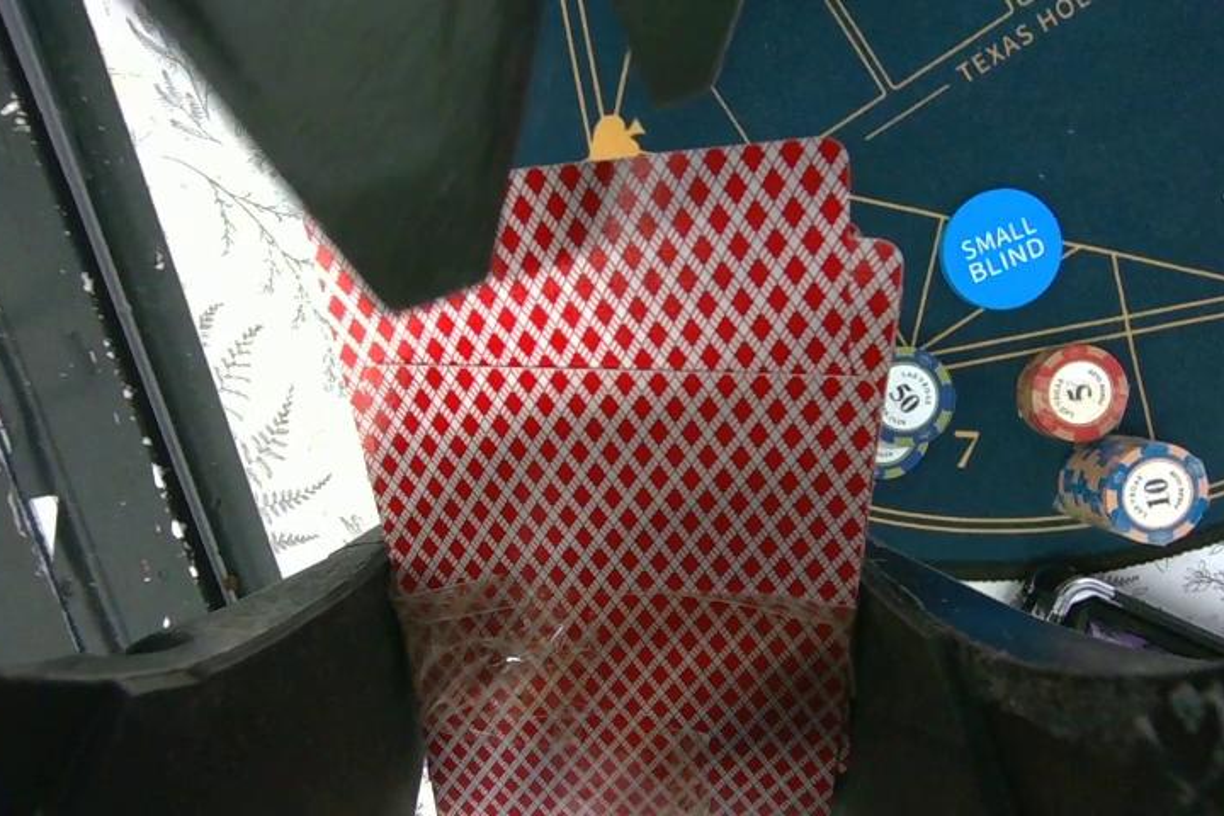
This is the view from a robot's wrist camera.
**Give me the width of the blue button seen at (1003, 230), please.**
About 2.0 inches

